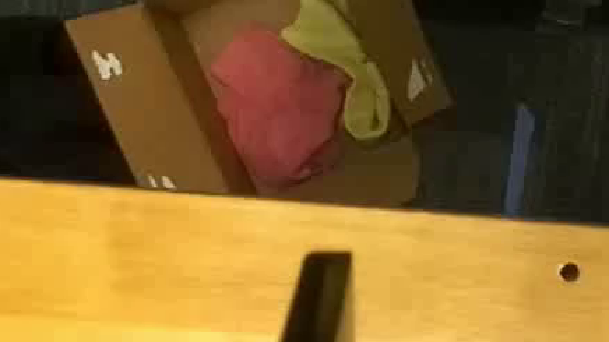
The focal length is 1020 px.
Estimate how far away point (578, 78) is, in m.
1.426
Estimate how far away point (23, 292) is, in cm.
51.7
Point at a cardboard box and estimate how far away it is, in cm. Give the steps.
Location: (151, 42)
Edge pixels: (123, 152), (421, 29)
Span in the image = √((421 - 123)² + (152 - 29)²) = 322 px
True span ≈ 39.1 cm
Depth = focal length · true span / span in the image = 1020 · 39.1 / 322 = 123.9 cm
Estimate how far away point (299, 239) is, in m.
0.512
